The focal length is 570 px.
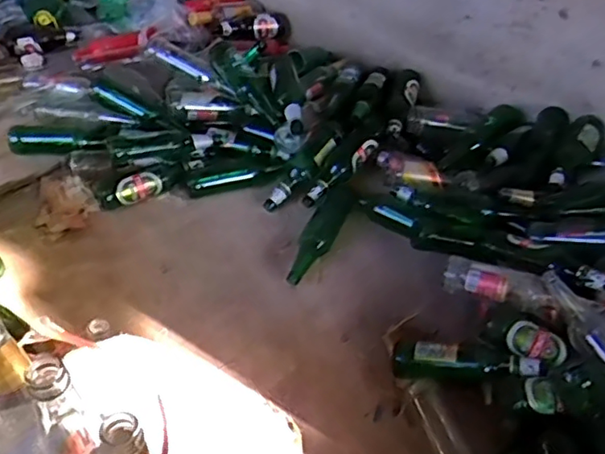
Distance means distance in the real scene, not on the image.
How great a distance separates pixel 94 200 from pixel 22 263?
7.25 inches

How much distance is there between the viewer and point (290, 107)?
120.9cm

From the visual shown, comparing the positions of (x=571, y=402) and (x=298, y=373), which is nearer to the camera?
(x=571, y=402)

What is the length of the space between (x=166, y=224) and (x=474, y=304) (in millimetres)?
631

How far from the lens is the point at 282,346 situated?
100.6 cm

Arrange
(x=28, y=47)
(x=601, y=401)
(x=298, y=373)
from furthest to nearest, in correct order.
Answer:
(x=28, y=47) → (x=298, y=373) → (x=601, y=401)

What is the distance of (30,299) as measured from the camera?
3.390 feet

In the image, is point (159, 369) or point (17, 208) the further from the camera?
point (17, 208)

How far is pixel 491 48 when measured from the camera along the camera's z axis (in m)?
1.21

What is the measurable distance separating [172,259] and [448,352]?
0.55 m

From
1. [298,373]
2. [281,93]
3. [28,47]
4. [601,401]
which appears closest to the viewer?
[601,401]

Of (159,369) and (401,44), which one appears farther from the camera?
(401,44)

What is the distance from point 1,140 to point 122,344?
769 millimetres

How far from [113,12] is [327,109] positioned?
2.276ft

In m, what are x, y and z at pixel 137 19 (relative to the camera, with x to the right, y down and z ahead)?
(-0.443, -0.555, 1.550)

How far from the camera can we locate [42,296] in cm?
103.4

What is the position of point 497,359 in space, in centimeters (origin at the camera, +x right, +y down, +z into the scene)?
(31.9, 21.6, 91.6)

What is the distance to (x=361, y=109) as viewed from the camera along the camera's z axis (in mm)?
1249

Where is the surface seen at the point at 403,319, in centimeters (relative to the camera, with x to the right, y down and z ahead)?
(18.6, 16.9, 103.8)

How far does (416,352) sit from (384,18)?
2.633 ft

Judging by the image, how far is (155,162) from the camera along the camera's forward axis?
1233 mm

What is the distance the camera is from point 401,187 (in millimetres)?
1165

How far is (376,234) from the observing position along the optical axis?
114.1cm
